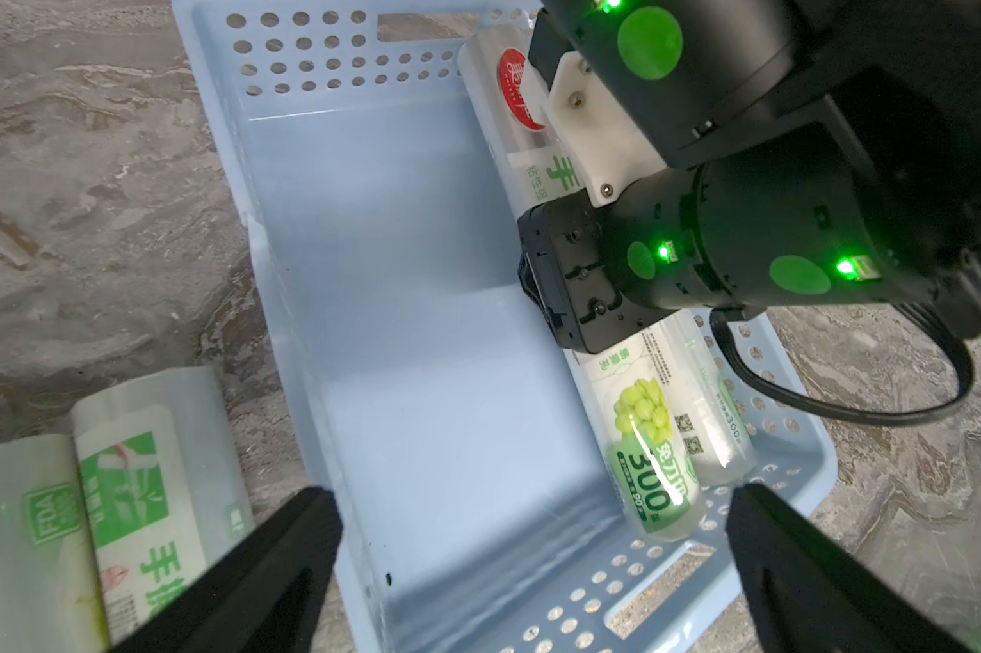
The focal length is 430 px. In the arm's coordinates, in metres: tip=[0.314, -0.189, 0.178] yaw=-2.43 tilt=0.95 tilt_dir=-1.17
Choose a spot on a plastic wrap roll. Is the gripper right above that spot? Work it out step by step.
Plastic wrap roll: at (38, 614)
Spot straight below the gripper: (418, 490)
Gap right in the picture: about -0.127 m
Gap up in the picture: about -0.033 m
Picture right, in the arm's axes = (cos(yaw), sin(yaw)) = (cos(-2.43), sin(-2.43)) = (-0.757, -0.653)
Picture up, in the arm's axes = (-sin(yaw), cos(yaw)) = (0.653, -0.757)
Move = gap right * picture right + gap up * picture up = -0.127 * (-0.757, -0.653) + (-0.033) * (0.653, -0.757) = (0.075, 0.108) m
Goal = tip + move = (0.314, -0.189) + (0.075, 0.108) = (0.389, -0.081) m
Length of the move = sqrt(0.075^2 + 0.108^2) = 0.131 m
Lined up (within 0.02 m)? 0.131 >= 0.02, so no
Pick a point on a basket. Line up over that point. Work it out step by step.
Basket: at (490, 563)
Spot straight below the gripper: (418, 490)
Gap right in the picture: about 0.044 m
Gap up in the picture: about -0.035 m
Picture right, in the arm's axes = (cos(yaw), sin(yaw)) = (cos(-2.43), sin(-2.43)) = (-0.757, -0.653)
Picture up, in the arm's axes = (-sin(yaw), cos(yaw)) = (0.653, -0.757)
Move = gap right * picture right + gap up * picture up = 0.044 * (-0.757, -0.653) + (-0.035) * (0.653, -0.757) = (-0.056, -0.002) m
Goal = tip + move = (0.314, -0.189) + (-0.056, -0.002) = (0.258, -0.191) m
Length of the move = sqrt((-0.056)^2 + (-0.002)^2) = 0.056 m
Lined up before moving (within 0.02 m)? 0.056 >= 0.02, so no
